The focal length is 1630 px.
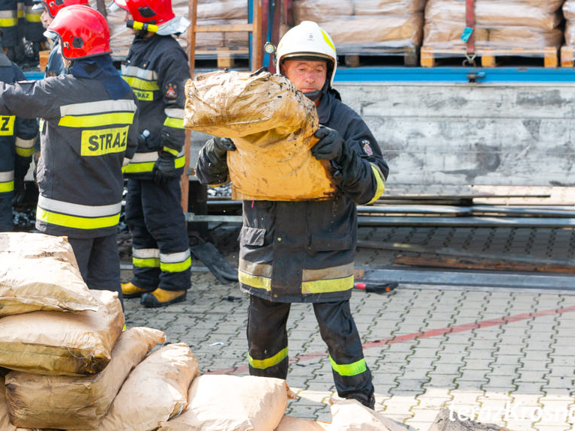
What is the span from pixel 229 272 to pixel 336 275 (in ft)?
20.1

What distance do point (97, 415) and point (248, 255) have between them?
192 cm

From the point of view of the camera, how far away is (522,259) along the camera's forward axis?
1358 centimetres

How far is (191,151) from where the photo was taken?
13468 mm

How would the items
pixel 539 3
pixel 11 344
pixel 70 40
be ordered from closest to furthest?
pixel 11 344 → pixel 70 40 → pixel 539 3

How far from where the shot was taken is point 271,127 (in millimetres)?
5982

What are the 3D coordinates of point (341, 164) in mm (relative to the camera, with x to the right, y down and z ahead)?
(226, -213, 6807)

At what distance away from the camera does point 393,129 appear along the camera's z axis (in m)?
12.7

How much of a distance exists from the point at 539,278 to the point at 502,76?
159cm

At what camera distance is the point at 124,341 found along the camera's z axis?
248 inches

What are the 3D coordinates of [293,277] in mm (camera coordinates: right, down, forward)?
(26, 274, 7166)

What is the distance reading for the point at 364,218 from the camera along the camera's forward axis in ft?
55.2

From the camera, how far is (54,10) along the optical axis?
37.0ft

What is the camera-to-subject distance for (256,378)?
6.20m

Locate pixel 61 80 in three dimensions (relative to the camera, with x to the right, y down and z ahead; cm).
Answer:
(-122, -73, 880)

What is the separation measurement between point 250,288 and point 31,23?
774 cm

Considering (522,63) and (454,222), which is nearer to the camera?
(522,63)

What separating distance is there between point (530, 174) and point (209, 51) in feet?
9.32

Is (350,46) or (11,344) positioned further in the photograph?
(350,46)

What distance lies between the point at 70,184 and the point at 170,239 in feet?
9.58

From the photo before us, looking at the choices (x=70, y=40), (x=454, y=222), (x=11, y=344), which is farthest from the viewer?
(x=454, y=222)

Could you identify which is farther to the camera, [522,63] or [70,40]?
[522,63]

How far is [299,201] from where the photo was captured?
23.3 feet
